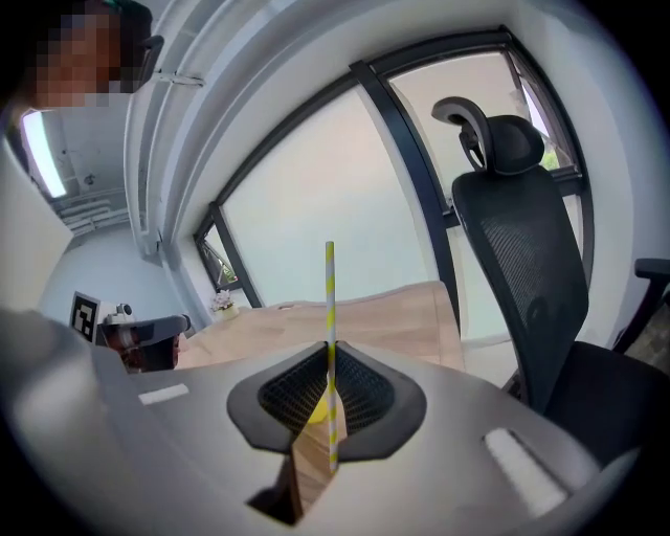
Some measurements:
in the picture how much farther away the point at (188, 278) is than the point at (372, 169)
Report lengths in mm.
about 1000mm
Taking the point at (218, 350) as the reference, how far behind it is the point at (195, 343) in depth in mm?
about 140mm
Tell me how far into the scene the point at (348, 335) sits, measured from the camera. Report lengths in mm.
about 385mm
